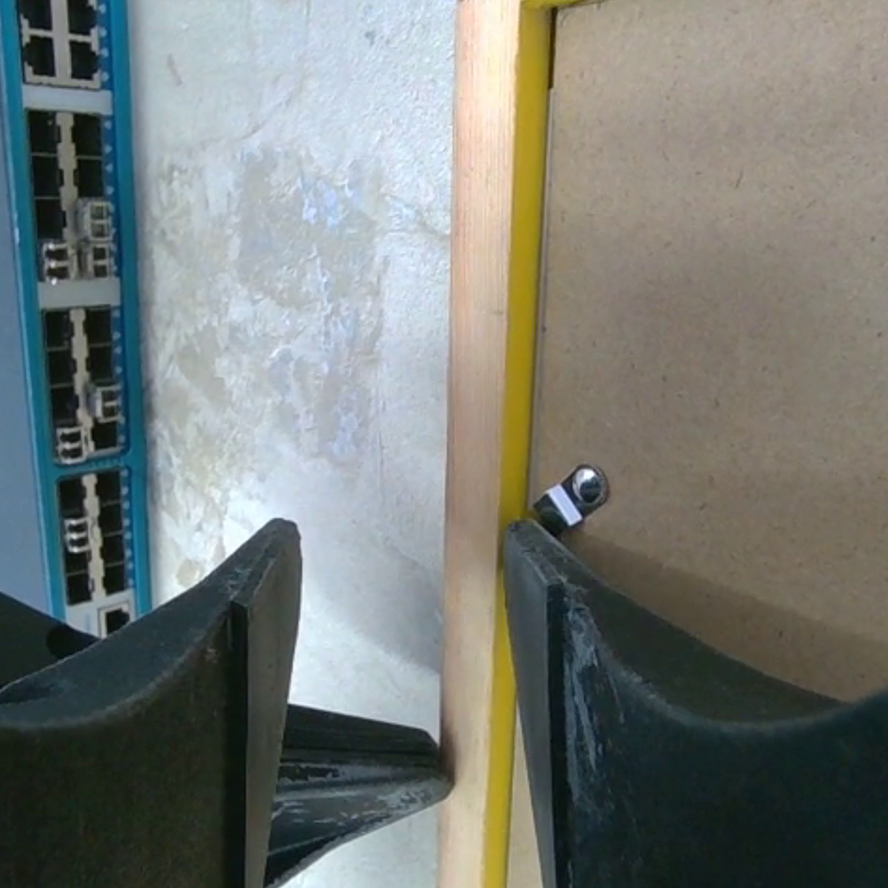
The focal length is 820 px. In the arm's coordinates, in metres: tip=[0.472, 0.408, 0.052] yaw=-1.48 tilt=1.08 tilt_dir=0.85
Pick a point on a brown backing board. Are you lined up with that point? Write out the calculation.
Brown backing board: pixel (862, 378)
Going straight down, the gripper lands at: (460, 522)
Gap right in the image: about 0.068 m
Gap up in the image: about 0.034 m
Image right, in the arm's axes = (cos(yaw), sin(yaw)) = (cos(-1.48), sin(-1.48)) = (0.091, -0.996)
Image up, in the arm's axes = (-sin(yaw), cos(yaw)) = (0.996, 0.091)
Move = gap right * image right + gap up * image up = 0.068 * (0.091, -0.996) + 0.034 * (0.996, 0.091) = (0.040, -0.065) m
Goal = tip + move = (0.472, 0.408) + (0.040, -0.065) = (0.512, 0.343) m
Distance to move = sqrt(0.040^2 + (-0.065)^2) = 0.076 m
Lined up (within 0.02 m)? 0.076 >= 0.02, so no
